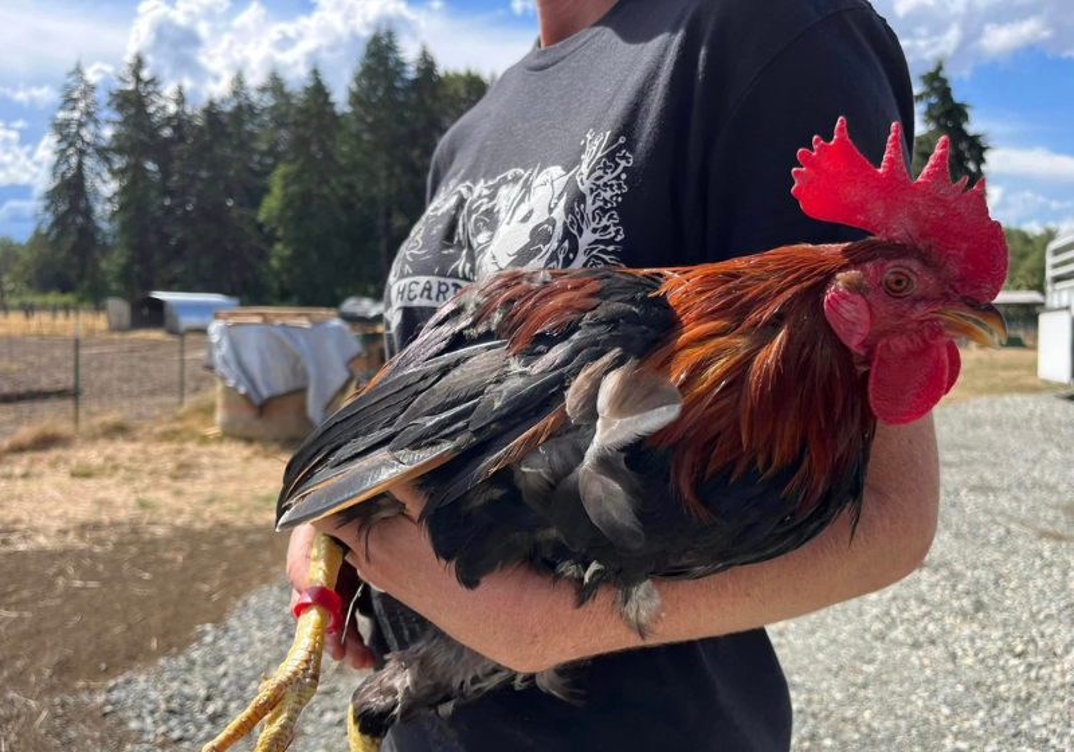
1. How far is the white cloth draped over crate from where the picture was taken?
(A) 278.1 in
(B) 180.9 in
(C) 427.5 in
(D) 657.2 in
(B) 180.9 in
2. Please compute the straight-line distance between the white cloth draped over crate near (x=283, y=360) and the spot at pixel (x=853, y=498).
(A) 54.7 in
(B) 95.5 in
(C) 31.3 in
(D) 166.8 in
(D) 166.8 in
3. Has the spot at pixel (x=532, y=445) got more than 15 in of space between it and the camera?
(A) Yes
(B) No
(A) Yes
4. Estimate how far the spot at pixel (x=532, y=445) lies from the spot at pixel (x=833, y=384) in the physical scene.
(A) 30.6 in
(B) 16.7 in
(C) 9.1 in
(C) 9.1 in
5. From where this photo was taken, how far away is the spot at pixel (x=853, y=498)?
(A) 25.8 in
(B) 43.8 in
(A) 25.8 in
